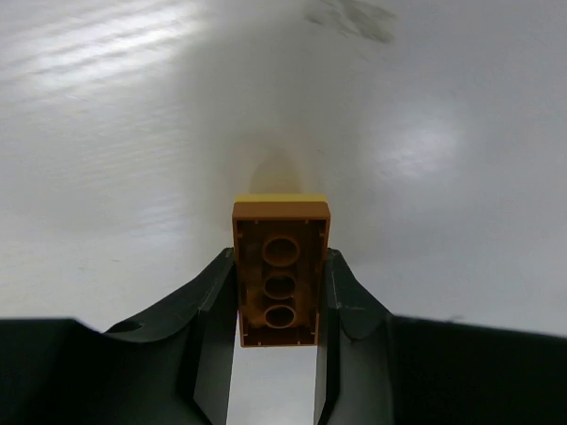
Input: what depth is the white table at pixel (108, 130) at
Output: The z-distance from the camera to the white table at pixel (108, 130) is 13.4 cm.
Input: The spot at pixel (186, 158) closer than the orange brick at pixel (279, 280)? Return a boolean.
Output: False
Input: Would you say the spot at pixel (133, 121) sits under 20 cm away from the camera? Return a boolean.
Output: True
Input: What depth does the camera see the spot at pixel (477, 162) at?
Output: The camera sees the spot at pixel (477, 162) at a depth of 15.4 cm.
